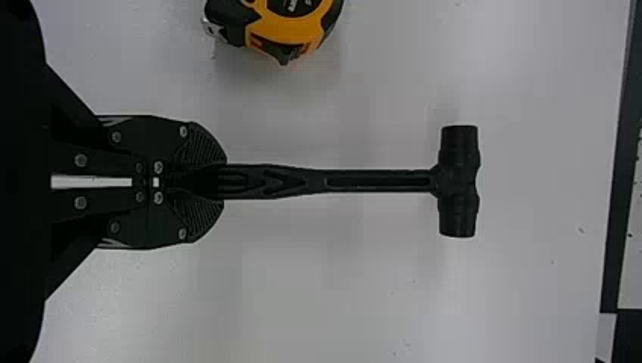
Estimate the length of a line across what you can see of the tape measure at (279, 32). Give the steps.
Actual span ≈ 7.8 cm
Opposite edges: (208, 32), (329, 32)
Apparent span = 329 - 208 = 121 px
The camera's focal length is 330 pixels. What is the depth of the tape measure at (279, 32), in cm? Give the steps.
Distance from the camera = focal length * actual span / apparent span = 330 * 7.8 / 121 = 21.3 cm
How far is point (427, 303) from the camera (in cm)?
27.9
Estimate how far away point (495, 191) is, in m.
0.292
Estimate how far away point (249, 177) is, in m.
0.168
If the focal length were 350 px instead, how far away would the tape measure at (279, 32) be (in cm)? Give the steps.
Distance from the camera = focal length * actual span / apparent span = 350 * 7.8 / 121 = 22.6 cm
